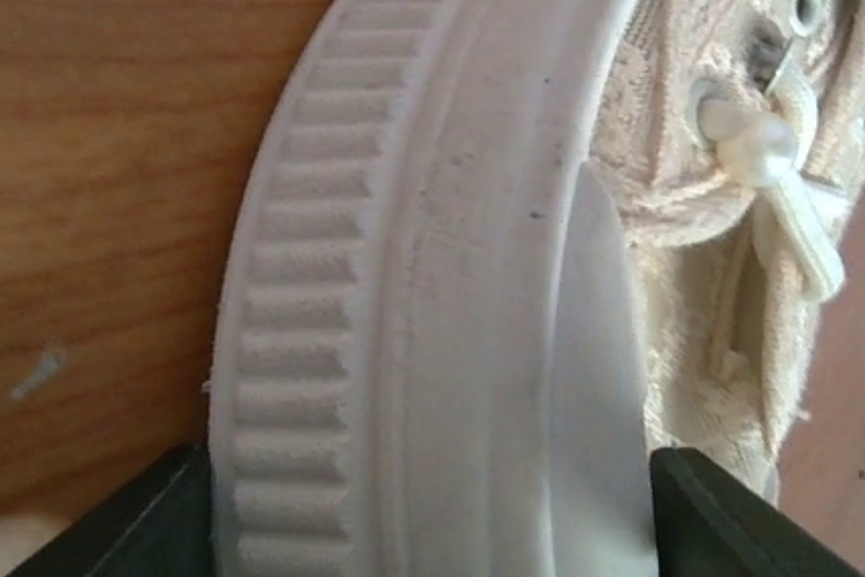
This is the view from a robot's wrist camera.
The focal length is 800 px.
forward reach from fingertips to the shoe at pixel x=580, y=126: 0.6 centimeters.
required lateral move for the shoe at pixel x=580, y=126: Right.
